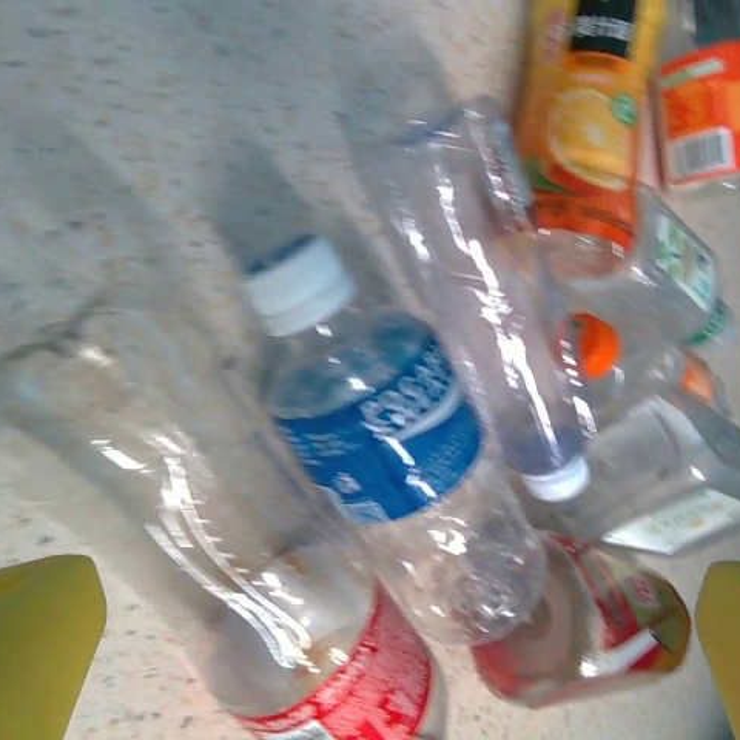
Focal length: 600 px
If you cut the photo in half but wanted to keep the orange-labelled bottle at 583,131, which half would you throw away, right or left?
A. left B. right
A
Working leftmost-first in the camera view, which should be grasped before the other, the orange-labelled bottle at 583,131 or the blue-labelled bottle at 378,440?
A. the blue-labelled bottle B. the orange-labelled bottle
A
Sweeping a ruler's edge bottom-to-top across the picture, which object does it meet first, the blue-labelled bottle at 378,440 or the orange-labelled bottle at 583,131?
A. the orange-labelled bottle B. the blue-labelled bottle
B
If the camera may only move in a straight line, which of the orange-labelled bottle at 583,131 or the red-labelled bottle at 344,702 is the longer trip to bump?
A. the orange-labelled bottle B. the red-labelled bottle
A
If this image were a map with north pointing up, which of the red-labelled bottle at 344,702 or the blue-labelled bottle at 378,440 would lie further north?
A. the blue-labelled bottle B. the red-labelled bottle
A
